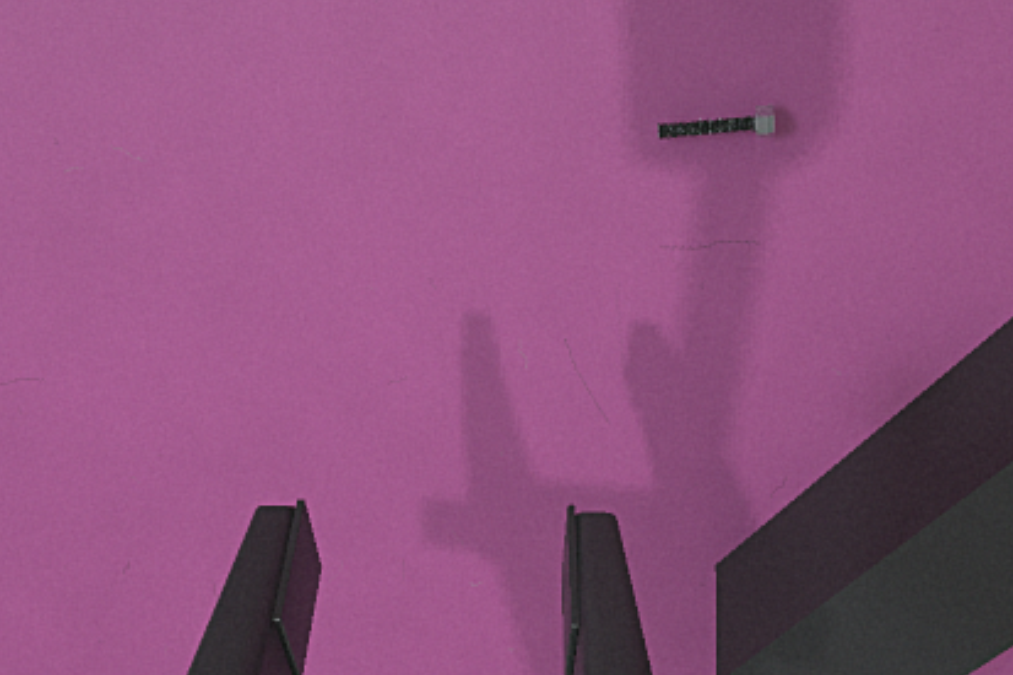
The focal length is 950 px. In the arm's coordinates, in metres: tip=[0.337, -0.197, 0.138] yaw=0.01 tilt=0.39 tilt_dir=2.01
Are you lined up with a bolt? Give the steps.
Bolt: pixel (734, 126)
Spot straight below the gripper: (561, 251)
Gap right in the picture ≈ 0.037 m
Gap up in the picture ≈ 0.033 m
Picture right, in the arm's axes = (cos(yaw), sin(yaw)) = (cos(0.01), sin(0.01)) = (1.000, 0.010)
Picture up, in the arm's axes = (-sin(yaw), cos(yaw)) = (-0.010, 1.000)
Move = gap right × picture right + gap up × picture up = 0.037 × (1.000, 0.010) + 0.033 × (-0.010, 1.000) = (0.037, 0.033) m
New position = tip + move = (0.337, -0.197) + (0.037, 0.033) = (0.374, -0.164) m
Length of the move = √(0.037² + 0.033²) = 0.050 m
Lined up (within 0.02 m)? 0.050 ≥ 0.02, so no
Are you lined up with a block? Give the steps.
Block: pixel (945, 543)
Spot straight below the gripper: (561, 251)
Gap right in the picture ≈ 0.088 m
Gap up in the picture ≈ -0.041 m
Picture right, in the arm's axes = (cos(yaw), sin(yaw)) = (cos(0.01), sin(0.01)) = (1.000, 0.010)
Picture up, in the arm's axes = (-sin(yaw), cos(yaw)) = (-0.010, 1.000)
Move = gap right × picture right + gap up × picture up = 0.088 × (1.000, 0.010) + (-0.041) × (-0.010, 1.000) = (0.088, -0.040) m
New position = tip + move = (0.337, -0.197) + (0.088, -0.040) = (0.425, -0.237) m
Length of the move = √(0.088² + (-0.040)²) = 0.097 m
Lined up (within 0.02 m)? 0.097 ≥ 0.02, so no
